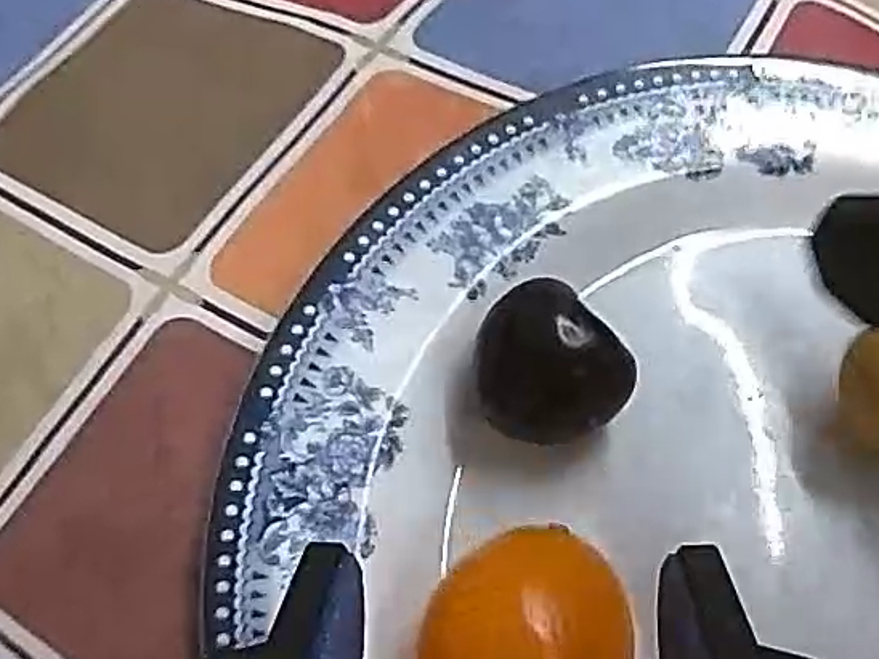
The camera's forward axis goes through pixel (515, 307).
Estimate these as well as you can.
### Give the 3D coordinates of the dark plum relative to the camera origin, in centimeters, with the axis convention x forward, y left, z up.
(16.0, -0.7, -0.5)

